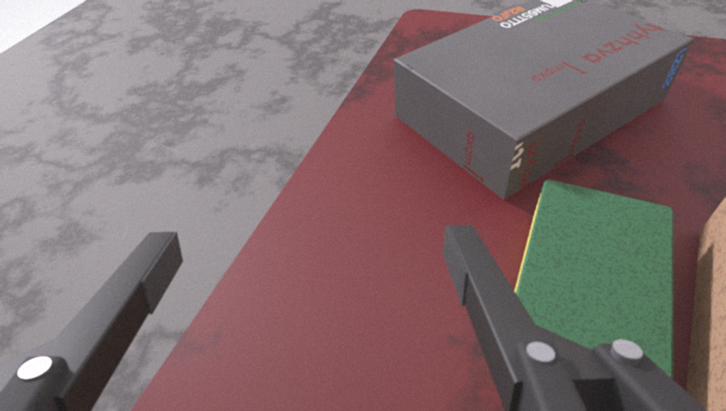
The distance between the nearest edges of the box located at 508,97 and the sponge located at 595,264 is 1.7 centimetres.
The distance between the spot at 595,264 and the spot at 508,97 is 9.8 centimetres.
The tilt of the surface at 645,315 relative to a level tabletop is 0°.
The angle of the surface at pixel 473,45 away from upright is 90°.
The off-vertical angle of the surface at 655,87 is 0°.
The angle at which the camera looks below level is 47°.
